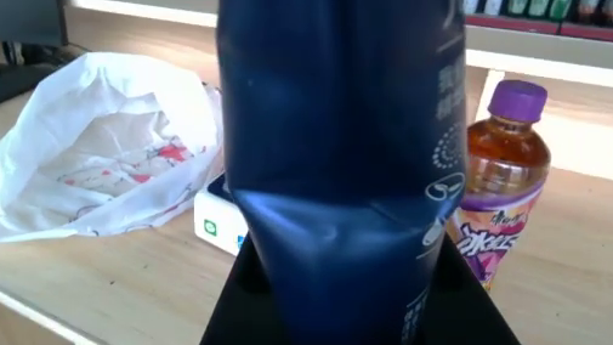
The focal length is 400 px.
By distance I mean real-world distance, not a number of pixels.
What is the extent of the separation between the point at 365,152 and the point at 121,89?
0.666 meters

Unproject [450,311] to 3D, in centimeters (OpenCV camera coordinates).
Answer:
(2.7, 2.6, 7.3)

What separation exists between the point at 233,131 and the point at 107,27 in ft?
3.180

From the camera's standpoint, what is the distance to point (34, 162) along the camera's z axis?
54.3 centimetres

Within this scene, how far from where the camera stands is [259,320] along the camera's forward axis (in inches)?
2.89

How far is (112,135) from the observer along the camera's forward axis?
0.642 metres

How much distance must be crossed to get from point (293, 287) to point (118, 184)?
1.771ft

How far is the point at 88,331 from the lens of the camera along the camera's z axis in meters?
0.350

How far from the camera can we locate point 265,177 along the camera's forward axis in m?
0.058

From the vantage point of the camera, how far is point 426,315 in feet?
0.238

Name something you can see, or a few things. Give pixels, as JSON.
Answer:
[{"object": "drink bottle", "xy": [499, 188]}]

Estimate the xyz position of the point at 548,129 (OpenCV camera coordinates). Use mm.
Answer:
(348, -62, 571)

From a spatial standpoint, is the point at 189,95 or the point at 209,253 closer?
the point at 209,253

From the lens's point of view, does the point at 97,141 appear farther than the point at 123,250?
Yes

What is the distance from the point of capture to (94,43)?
0.922 meters

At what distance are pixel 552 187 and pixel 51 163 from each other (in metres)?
0.703

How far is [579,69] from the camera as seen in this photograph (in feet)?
1.472

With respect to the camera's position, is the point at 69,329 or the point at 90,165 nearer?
the point at 69,329
